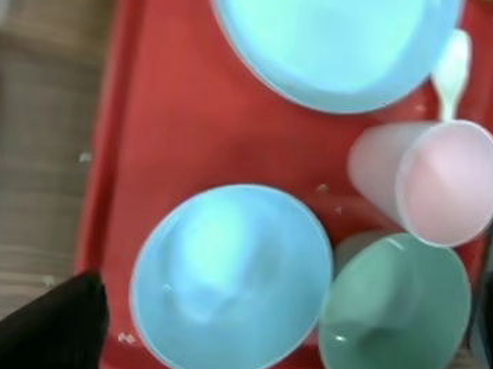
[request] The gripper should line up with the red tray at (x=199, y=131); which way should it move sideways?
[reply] Left.
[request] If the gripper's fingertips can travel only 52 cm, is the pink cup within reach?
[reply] Yes.
